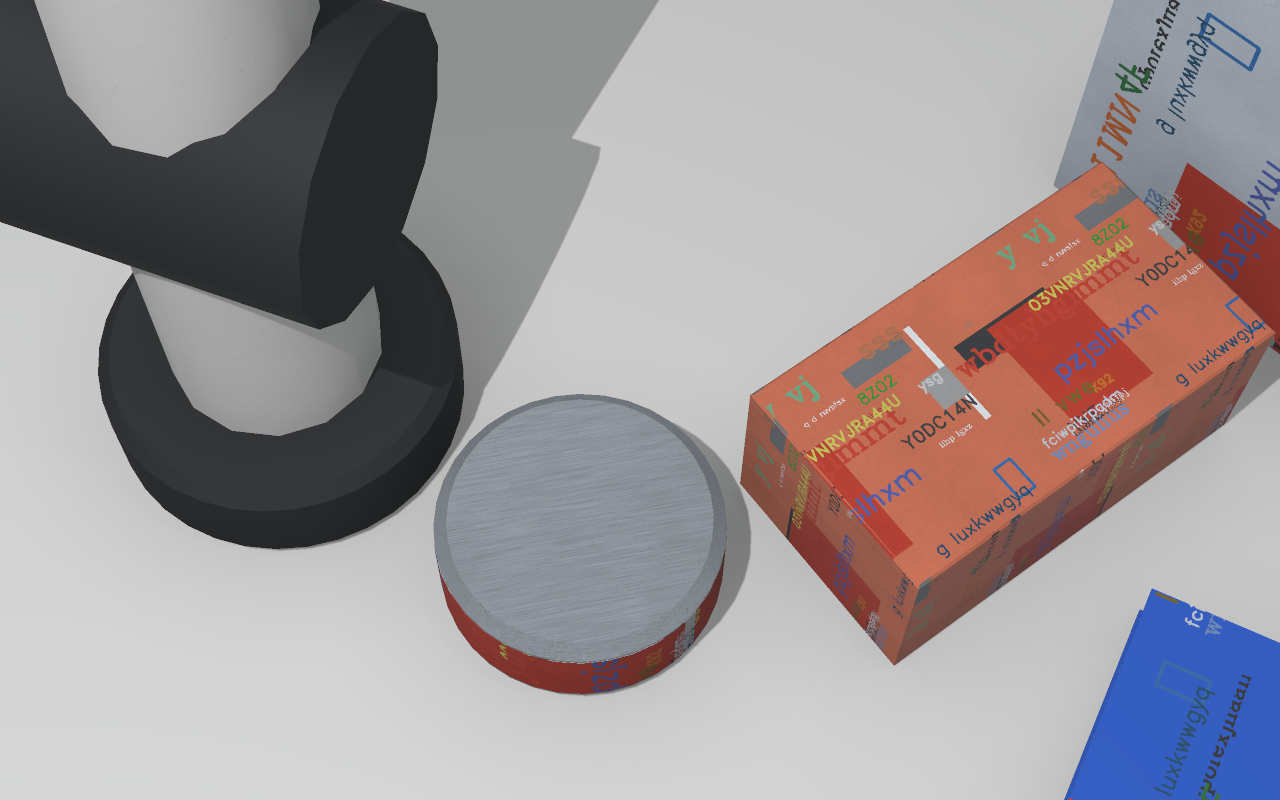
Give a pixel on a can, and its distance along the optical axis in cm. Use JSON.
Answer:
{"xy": [580, 543], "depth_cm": 59.3}

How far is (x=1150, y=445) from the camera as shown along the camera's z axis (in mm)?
607

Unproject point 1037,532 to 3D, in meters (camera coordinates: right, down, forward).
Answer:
(0.115, 0.038, 0.600)

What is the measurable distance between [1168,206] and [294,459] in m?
0.283

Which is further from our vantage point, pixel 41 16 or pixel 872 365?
pixel 872 365

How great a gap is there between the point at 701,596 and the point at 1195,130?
0.204m

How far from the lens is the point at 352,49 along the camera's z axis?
0.483 metres

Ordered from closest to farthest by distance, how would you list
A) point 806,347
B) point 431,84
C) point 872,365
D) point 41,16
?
point 41,16 < point 431,84 < point 872,365 < point 806,347

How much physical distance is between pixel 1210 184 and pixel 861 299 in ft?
0.376

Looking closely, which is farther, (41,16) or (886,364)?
(886,364)

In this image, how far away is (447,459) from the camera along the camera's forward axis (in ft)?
2.114

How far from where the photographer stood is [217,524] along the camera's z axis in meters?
0.616

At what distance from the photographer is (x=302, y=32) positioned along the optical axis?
0.477m

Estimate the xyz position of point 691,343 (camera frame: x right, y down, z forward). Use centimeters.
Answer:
(1.6, -1.8, 66.4)

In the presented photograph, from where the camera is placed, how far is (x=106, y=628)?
2.026 feet

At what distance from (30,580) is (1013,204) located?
0.337m

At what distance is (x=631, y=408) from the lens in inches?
24.17

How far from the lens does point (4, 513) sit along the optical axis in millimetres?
635
